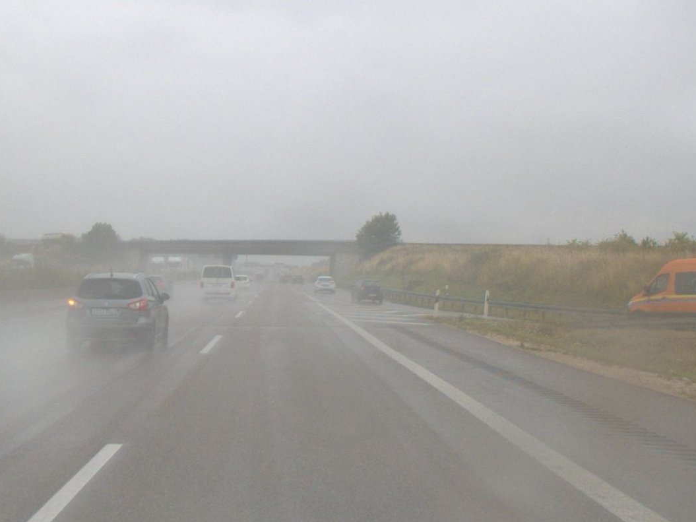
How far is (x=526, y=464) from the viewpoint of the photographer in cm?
893

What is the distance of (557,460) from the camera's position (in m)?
9.14

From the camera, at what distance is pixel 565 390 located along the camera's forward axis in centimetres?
1501

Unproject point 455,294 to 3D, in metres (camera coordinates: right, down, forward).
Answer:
(7.56, 2.28, 75.70)

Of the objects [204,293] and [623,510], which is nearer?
[623,510]

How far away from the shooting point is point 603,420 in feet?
38.9

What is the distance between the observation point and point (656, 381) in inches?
655

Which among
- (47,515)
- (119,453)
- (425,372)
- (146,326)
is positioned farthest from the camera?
(146,326)

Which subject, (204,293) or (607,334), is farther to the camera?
(204,293)

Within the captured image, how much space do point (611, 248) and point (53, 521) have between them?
6876 cm

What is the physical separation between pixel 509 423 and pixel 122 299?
32.0ft

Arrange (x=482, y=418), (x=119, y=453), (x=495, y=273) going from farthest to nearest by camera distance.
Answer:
1. (x=495, y=273)
2. (x=482, y=418)
3. (x=119, y=453)

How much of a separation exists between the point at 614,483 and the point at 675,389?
24.3 ft

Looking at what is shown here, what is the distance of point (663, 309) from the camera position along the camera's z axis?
39161mm

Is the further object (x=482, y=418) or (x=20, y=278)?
(x=20, y=278)

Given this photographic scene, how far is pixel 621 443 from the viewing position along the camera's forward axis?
10.1m

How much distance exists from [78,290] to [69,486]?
38.4 feet

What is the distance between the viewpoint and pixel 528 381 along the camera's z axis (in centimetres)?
1611

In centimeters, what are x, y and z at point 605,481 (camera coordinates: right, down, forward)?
(196, 160, 827)

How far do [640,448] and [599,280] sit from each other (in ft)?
158

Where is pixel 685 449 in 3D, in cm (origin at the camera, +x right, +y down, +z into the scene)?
(302, 161, 973)

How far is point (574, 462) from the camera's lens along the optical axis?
9.07m

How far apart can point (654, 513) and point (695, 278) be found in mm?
32837
